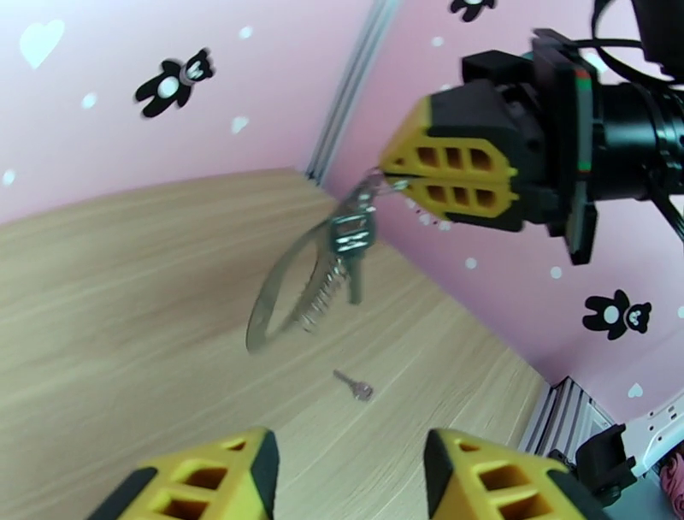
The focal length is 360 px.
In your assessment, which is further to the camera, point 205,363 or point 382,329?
point 382,329

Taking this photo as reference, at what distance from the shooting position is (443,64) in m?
0.606

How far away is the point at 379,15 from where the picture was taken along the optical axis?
636mm

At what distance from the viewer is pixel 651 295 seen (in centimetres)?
45.1

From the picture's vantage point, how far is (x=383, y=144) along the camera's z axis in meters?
0.741

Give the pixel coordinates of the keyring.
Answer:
(276, 300)

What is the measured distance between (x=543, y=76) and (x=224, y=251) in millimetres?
469

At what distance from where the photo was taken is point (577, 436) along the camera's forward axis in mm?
448

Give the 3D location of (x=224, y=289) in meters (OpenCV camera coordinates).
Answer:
(-0.160, 0.028, 0.438)

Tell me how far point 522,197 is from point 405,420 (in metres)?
0.329

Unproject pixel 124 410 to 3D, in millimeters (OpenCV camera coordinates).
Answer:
(-212, 135, 263)

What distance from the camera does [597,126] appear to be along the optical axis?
0.313ft

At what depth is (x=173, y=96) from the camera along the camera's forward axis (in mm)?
480

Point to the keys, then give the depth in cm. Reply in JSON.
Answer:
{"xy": [353, 245], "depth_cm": 17.4}

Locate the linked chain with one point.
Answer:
(323, 296)

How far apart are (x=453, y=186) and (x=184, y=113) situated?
0.546 meters

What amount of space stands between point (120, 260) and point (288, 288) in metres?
0.238

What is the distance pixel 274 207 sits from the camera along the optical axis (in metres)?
0.637

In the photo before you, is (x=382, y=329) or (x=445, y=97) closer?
(x=445, y=97)

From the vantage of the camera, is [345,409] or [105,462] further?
[345,409]
